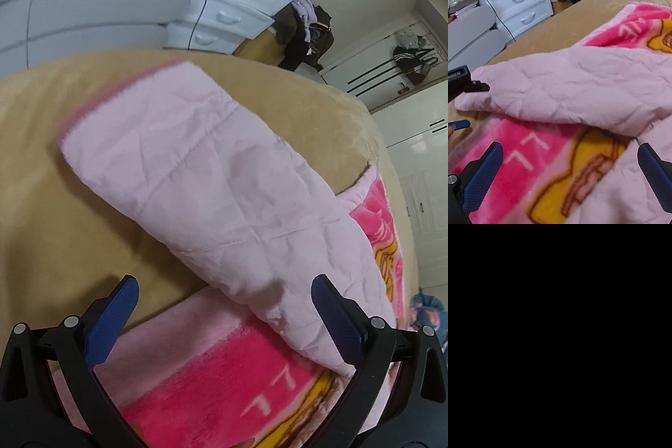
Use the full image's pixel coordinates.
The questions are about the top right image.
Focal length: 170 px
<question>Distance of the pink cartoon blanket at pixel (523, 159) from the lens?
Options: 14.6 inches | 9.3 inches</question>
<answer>9.3 inches</answer>
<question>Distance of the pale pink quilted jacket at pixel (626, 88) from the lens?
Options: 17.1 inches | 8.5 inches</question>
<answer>8.5 inches</answer>
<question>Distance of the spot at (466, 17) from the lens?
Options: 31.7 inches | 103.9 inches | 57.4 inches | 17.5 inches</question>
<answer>31.7 inches</answer>
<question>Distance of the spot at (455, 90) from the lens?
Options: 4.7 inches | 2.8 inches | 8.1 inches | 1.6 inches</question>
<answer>8.1 inches</answer>
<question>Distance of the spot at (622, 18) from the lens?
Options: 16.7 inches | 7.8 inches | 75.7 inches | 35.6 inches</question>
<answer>16.7 inches</answer>
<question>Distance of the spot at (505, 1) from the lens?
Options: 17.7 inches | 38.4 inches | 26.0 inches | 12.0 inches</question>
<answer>38.4 inches</answer>
